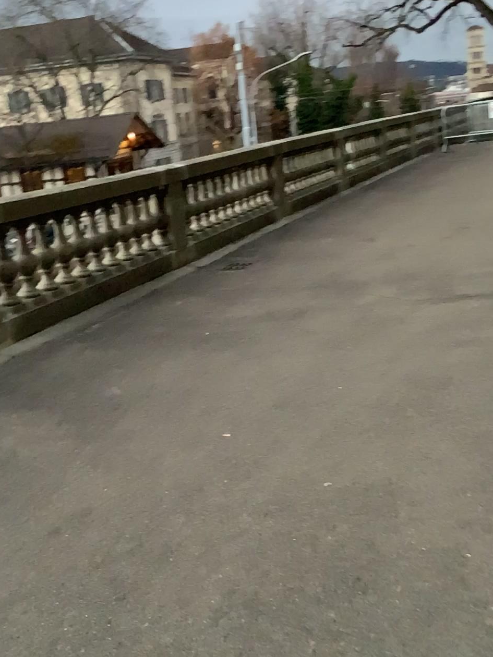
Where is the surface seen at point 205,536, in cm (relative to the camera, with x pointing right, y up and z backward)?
(-15, -74, -297)

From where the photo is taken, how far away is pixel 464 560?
104 inches

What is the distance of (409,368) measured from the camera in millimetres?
4574

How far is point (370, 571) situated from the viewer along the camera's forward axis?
2.65m

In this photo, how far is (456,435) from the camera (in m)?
3.58

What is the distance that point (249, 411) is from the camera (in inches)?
164

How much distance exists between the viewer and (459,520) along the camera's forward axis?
2.88 metres

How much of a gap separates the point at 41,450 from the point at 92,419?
0.42 metres

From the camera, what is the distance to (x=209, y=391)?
4.56 m

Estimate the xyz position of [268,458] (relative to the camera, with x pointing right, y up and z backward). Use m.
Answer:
(0.09, -0.55, -3.57)

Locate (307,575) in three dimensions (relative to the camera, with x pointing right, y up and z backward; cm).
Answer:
(19, -78, -267)

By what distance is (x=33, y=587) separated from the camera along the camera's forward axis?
9.06 ft

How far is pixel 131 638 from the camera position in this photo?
2446mm
